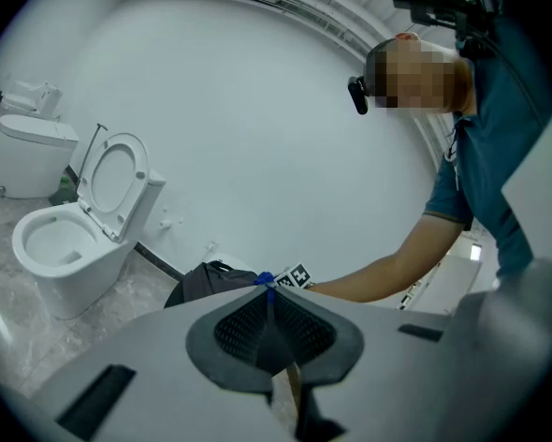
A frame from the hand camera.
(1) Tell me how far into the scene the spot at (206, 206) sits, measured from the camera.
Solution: 88.5 cm
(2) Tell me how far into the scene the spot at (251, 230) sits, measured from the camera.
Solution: 97.9 cm
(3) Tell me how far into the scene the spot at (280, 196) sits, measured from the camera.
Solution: 97.2 cm
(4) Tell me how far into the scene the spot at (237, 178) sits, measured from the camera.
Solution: 89.1 cm
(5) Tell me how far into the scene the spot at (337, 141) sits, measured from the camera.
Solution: 97.8 cm
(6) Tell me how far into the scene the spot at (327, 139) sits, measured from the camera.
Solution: 96.1 cm
